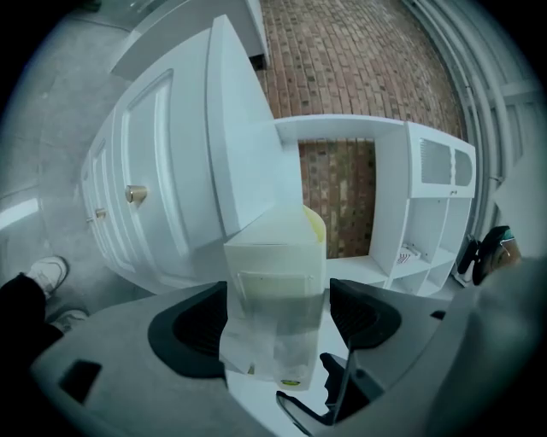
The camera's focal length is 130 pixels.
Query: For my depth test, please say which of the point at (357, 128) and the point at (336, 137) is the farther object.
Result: the point at (336, 137)
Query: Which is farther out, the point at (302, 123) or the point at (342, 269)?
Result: the point at (342, 269)
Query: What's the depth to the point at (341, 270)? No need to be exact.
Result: 62 cm
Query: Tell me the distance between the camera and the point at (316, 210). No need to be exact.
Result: 73 cm
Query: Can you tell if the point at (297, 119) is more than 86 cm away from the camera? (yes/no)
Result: no
